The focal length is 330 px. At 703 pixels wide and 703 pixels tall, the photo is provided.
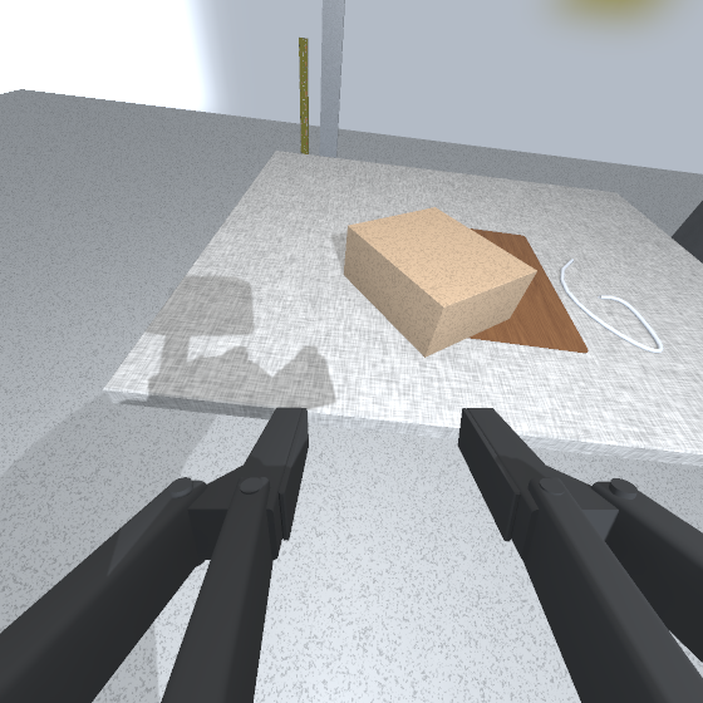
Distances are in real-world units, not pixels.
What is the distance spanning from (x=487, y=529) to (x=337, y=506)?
19.85 inches

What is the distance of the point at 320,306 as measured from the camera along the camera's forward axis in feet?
1.58

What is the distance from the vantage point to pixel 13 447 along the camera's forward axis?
1134 millimetres

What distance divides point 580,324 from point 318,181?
2.105 feet

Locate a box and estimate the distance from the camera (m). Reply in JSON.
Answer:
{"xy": [433, 276], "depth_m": 0.407}

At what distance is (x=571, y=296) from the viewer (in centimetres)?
55.1

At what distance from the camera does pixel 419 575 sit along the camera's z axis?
987mm

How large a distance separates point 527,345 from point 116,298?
1.92 m

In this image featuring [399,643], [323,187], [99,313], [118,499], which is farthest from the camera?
[99,313]

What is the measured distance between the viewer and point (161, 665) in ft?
2.66

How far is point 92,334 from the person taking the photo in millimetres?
1511

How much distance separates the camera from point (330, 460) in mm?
1207

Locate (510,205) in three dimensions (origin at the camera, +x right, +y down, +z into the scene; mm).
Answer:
(389, -358, 809)

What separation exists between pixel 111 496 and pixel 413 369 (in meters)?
1.15

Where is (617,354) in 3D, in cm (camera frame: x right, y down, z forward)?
(37.8, 0.4, 47.0)

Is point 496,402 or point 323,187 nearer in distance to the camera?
point 496,402

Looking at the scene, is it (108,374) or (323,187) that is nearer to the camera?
(323,187)

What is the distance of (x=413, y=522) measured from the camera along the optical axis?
3.564ft
